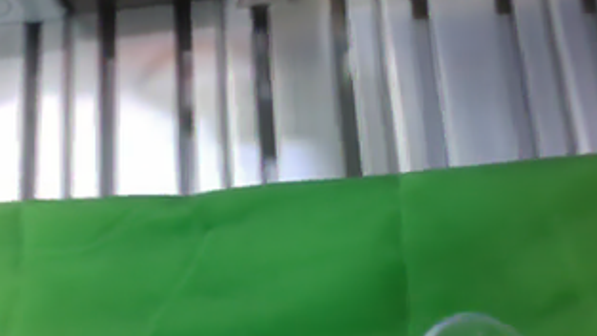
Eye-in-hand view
Any idea how far the surface at (56, 107) is from the surface at (430, 172)? No need to be exact.
approximately 185 millimetres

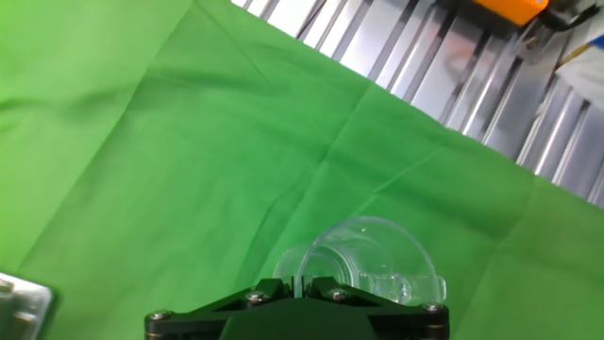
Any idea how far the surface at (492, 45) is from the surface at (257, 144)? No need to be exact.
approximately 250 millimetres

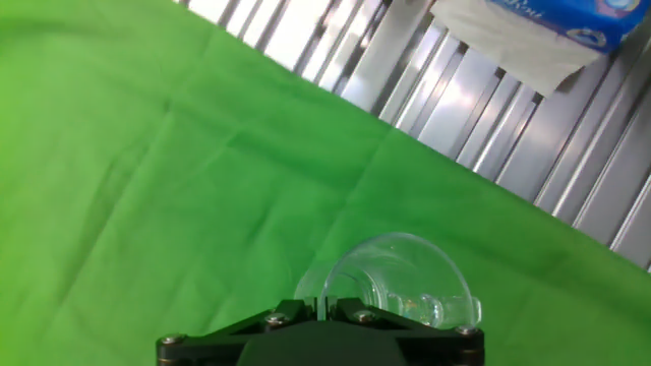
Any idea how far the surface at (438, 169) is from the surface at (66, 18)? No need to be exact.
approximately 357 millimetres

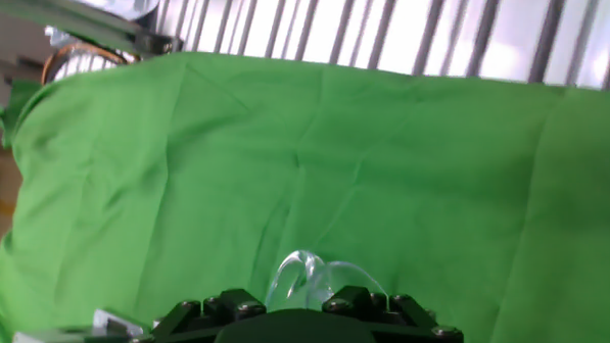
Any idea how far the surface at (350, 37) is from the surface at (521, 327)? No need to be exact.
approximately 241 millimetres

